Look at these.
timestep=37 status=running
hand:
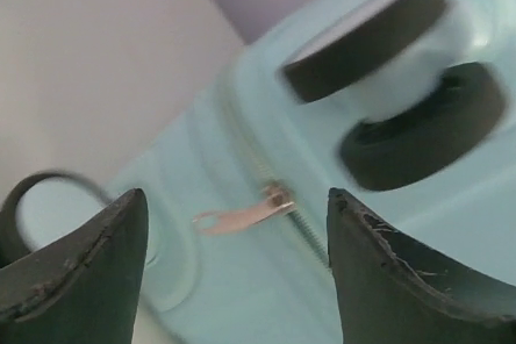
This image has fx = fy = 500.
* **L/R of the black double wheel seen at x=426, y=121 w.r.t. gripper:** Right.
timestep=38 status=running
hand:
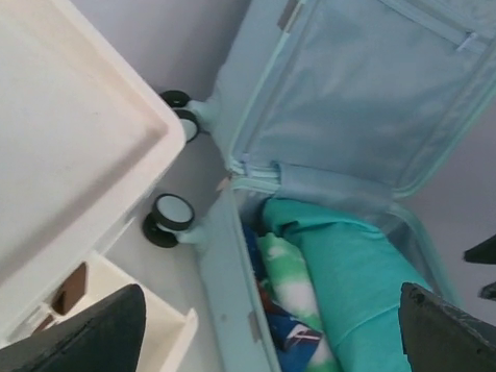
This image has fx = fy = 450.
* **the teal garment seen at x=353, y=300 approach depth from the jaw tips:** 0.185 m.
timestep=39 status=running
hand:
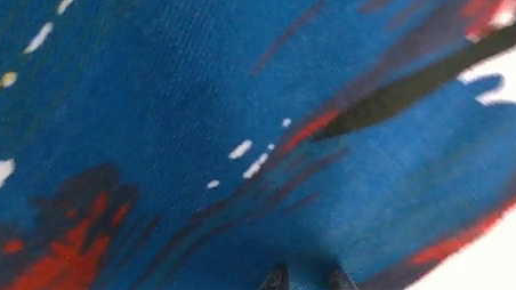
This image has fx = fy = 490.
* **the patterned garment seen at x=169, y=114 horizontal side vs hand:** Left.
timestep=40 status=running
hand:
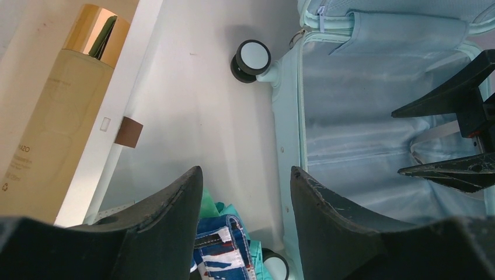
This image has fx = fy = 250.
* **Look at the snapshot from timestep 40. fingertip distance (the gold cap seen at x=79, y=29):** 0.164 m.
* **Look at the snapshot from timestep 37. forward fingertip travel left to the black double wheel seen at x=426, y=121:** 0.015 m.
